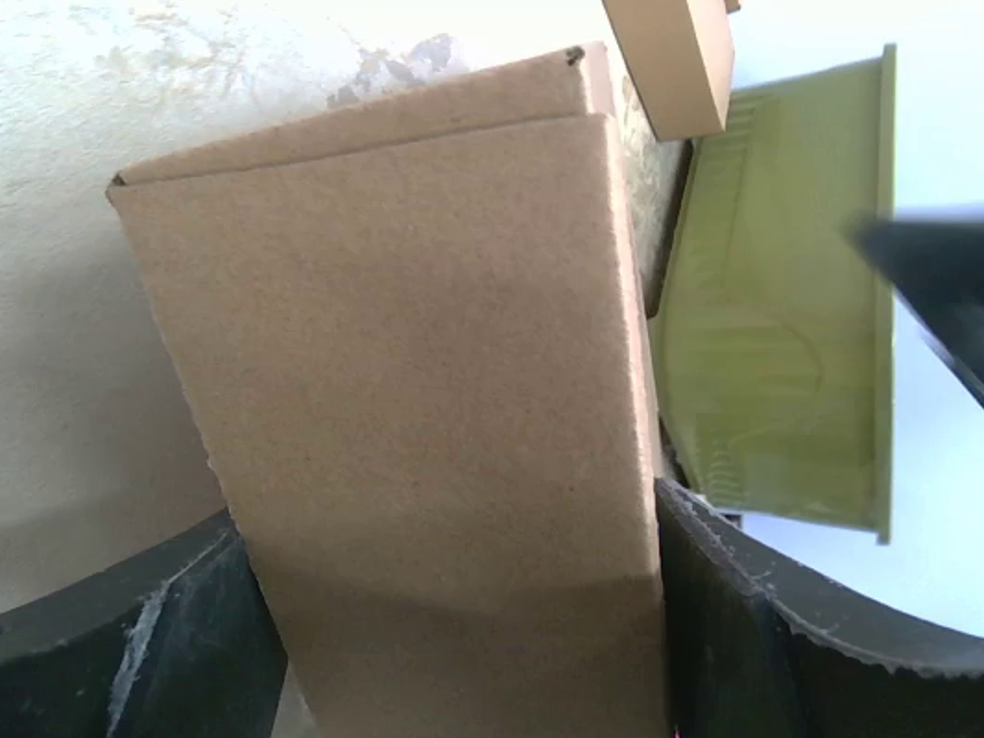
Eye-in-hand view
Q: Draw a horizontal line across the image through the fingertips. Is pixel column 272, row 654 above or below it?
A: below
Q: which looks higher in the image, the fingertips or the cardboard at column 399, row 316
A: the cardboard at column 399, row 316
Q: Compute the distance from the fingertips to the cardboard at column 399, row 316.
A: 0.069 meters
